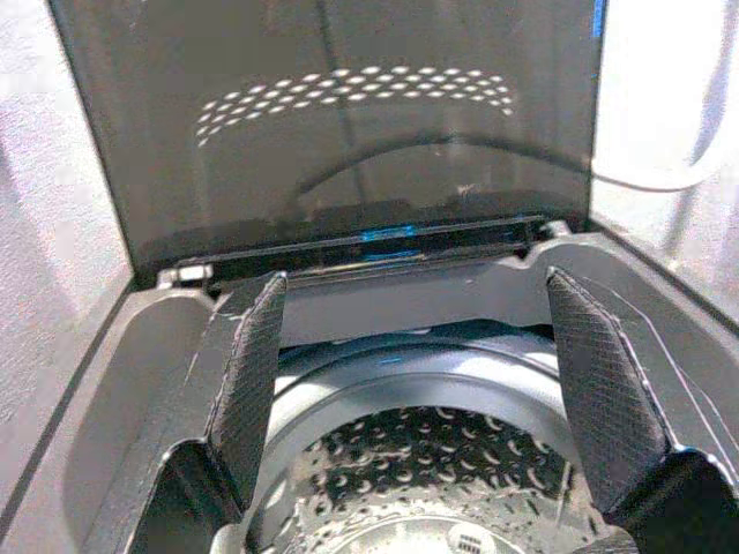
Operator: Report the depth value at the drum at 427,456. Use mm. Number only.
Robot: 621
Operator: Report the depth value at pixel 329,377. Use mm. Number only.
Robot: 510
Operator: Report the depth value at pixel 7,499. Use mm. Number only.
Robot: 223
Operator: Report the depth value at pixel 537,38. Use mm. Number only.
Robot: 384
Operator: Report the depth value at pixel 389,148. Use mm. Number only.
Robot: 415
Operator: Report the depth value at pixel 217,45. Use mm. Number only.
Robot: 356
